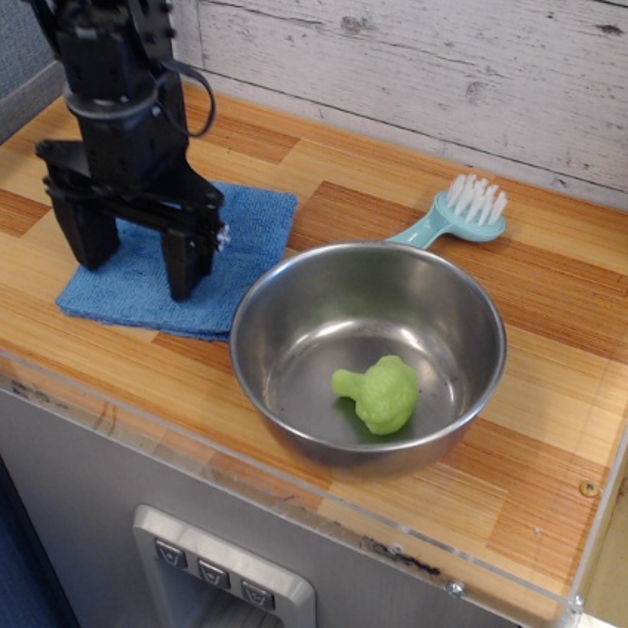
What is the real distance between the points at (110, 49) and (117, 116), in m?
0.029
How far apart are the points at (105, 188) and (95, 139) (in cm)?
2.6
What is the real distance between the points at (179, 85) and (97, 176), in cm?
5.8
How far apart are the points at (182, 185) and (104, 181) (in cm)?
3.7
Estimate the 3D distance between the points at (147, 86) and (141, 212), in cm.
6.6
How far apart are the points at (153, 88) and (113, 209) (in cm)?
7.4
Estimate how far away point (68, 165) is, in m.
0.431
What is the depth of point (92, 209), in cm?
45.0
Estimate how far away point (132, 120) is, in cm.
39.4
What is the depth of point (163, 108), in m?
0.414
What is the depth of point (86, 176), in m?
0.426
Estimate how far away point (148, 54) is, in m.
0.377
